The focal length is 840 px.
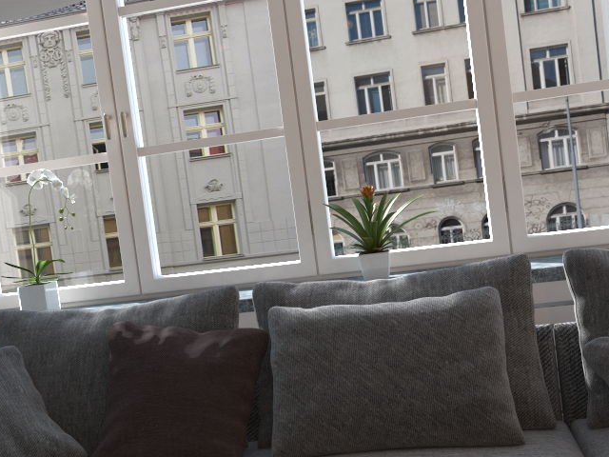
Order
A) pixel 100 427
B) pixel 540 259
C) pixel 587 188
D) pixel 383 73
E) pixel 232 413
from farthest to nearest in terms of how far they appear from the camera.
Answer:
pixel 383 73
pixel 587 188
pixel 540 259
pixel 100 427
pixel 232 413

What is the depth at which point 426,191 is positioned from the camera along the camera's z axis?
2263 inches

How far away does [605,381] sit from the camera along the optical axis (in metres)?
2.20

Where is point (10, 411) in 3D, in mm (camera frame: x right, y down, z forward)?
(-836, 522, 2340)

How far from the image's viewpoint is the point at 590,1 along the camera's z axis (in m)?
52.6

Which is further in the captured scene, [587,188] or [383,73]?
[383,73]

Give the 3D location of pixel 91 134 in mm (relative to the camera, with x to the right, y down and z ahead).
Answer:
(-15757, -6950, 61639)

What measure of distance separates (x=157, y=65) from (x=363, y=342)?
60.5 meters

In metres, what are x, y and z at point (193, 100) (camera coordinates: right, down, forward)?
(-7.99, -9.21, 60.38)

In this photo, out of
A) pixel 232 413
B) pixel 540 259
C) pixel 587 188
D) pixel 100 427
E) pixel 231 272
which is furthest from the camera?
pixel 587 188

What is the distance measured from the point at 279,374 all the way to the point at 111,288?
3.72 ft

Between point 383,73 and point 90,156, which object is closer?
point 90,156

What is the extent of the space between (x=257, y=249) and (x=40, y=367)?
57444 millimetres

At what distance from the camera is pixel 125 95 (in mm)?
3155

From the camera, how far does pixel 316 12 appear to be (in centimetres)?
5879

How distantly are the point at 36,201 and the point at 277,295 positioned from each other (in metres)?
63.0

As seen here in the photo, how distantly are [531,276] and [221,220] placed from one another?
5840cm

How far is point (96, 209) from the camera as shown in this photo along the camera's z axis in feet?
203

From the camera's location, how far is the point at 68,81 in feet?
201

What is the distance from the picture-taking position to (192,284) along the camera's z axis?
3170 mm

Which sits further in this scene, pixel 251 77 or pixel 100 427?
pixel 251 77

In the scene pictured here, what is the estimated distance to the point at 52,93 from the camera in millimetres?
61646

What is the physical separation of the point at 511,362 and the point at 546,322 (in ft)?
1.37
